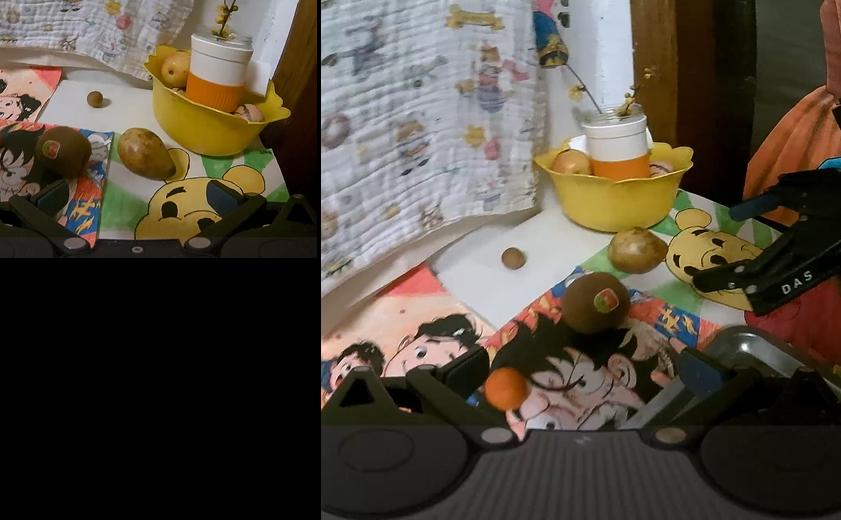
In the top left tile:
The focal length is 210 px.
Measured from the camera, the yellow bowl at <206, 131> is 249mm away.
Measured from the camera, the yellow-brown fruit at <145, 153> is 230mm away.
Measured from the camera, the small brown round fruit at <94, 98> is 341mm away.
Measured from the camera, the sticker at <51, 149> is 204mm away.
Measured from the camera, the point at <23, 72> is 376mm away.
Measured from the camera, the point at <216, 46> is 229mm away.
